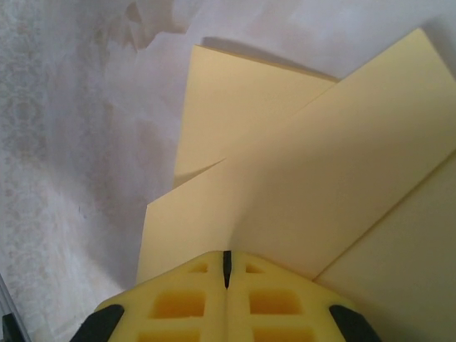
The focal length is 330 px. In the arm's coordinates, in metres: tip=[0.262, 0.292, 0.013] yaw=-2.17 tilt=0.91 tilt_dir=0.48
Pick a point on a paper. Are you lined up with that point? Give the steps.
Paper: pixel (335, 176)
Going straight down, the gripper lands at: (241, 264)
Error right in the picture ≈ 0.030 m
Error up in the picture ≈ 0.030 m
Picture right, in the arm's axes = (cos(yaw), sin(yaw)) = (cos(-2.17), sin(-2.17)) = (-0.564, -0.826)
Picture up, in the arm's axes = (-sin(yaw), cos(yaw)) = (0.826, -0.564)
Move = error right × picture right + error up × picture up = 0.030 × (-0.564, -0.826) + 0.030 × (0.826, -0.564) = (0.008, -0.042) m
Goal = tip + move = (0.262, 0.292) + (0.008, -0.042) = (0.270, 0.250) m
Length of the move = √(0.008² + (-0.042)²) = 0.043 m
Lined up (within 0.02 m)? 0.043 ≥ 0.02, so no
